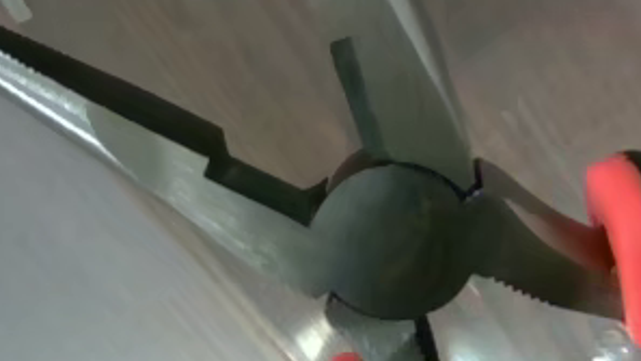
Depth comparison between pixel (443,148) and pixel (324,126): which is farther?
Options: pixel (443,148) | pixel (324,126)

pixel (324,126)

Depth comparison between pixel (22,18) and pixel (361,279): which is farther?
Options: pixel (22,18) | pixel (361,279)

pixel (22,18)

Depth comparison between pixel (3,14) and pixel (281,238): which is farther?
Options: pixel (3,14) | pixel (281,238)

pixel (3,14)

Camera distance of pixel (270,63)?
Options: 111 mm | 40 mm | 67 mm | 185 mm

185 mm

